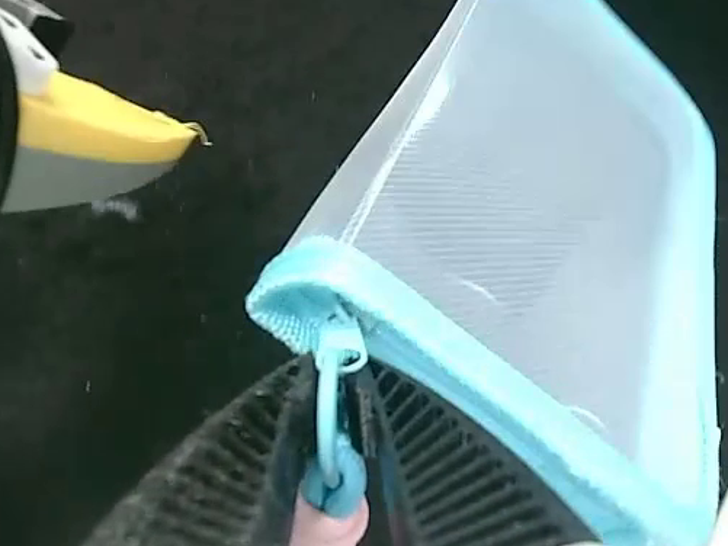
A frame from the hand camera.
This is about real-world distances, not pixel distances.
The distance from pixel (348, 76) to pixel (452, 430) is 198 millimetres.
Relative to the camera, pixel (348, 76) sits at a depth of 275 millimetres.
Along the camera's viewing axis, pixel (60, 503) is 225 millimetres out.
Of pixel (568, 532) and pixel (648, 173), the one in front from the camera's view is pixel (568, 532).
